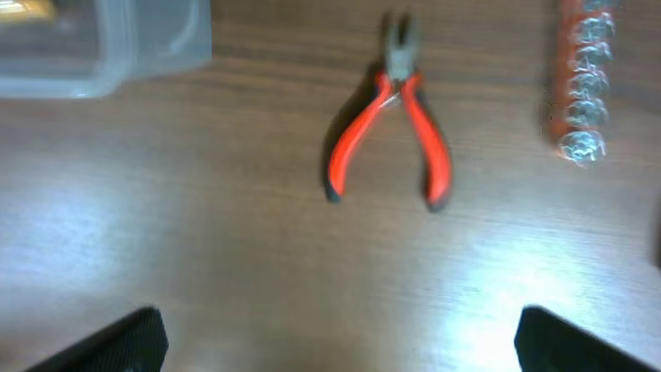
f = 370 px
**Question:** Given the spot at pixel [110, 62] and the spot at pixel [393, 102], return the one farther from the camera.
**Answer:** spot at pixel [393, 102]

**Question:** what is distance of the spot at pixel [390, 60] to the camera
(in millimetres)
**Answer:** 203

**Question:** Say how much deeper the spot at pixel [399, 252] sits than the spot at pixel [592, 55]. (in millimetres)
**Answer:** 68

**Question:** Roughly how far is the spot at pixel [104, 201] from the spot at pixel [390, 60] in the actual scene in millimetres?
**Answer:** 223

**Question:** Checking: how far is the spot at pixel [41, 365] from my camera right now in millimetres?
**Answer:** 64

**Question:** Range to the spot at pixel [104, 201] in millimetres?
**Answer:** 269

